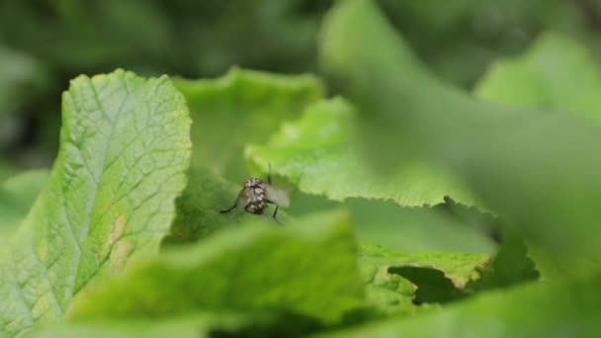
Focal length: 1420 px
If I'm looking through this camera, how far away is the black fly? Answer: 27.0 cm.
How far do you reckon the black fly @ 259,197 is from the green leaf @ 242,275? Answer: 6.6 cm.
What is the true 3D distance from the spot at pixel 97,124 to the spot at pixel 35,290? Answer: 3.1 cm.
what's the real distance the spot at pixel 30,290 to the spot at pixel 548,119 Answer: 10.1 cm.
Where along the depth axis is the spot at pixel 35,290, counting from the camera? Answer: 24.4 cm.
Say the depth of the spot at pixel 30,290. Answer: 24.5 cm.
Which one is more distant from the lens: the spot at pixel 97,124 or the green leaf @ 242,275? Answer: The spot at pixel 97,124.
